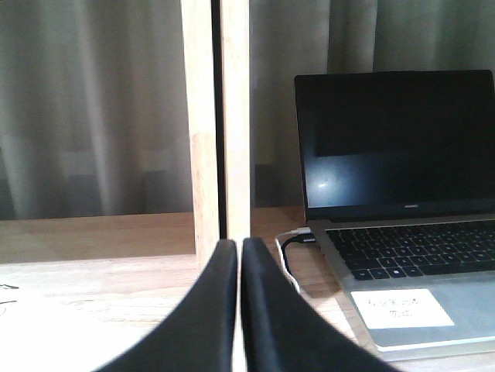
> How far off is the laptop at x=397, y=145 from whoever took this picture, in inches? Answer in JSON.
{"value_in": 21.5}
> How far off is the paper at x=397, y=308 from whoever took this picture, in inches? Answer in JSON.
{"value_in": 14.5}
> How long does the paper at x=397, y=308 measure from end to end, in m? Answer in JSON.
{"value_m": 0.079}
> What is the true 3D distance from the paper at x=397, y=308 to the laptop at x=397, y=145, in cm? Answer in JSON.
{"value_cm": 25.4}
